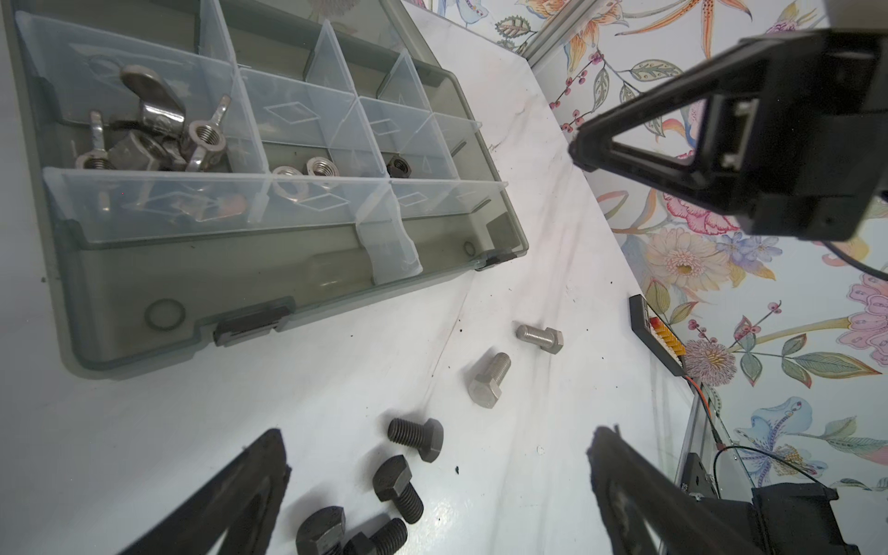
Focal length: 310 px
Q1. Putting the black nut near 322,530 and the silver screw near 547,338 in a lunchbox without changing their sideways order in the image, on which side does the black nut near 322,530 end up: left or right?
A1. left

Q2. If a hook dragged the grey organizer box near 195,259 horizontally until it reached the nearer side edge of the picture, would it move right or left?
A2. left

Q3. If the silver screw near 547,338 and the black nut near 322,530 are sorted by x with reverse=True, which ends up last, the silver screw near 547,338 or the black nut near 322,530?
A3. the black nut

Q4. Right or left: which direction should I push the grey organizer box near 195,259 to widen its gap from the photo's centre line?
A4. left

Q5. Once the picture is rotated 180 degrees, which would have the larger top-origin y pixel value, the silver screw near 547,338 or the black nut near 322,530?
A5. the silver screw

